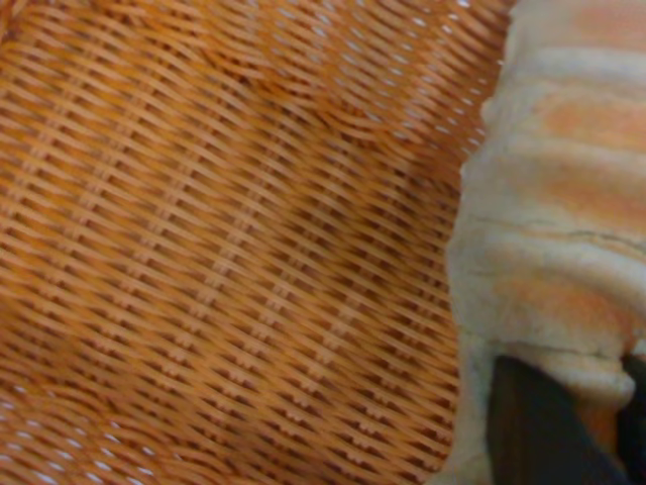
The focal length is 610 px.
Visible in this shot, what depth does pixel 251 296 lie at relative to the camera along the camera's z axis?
0.749 feet

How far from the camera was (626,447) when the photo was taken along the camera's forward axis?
0.372ft

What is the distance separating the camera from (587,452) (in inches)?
3.55

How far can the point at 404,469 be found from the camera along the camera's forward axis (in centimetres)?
22.5
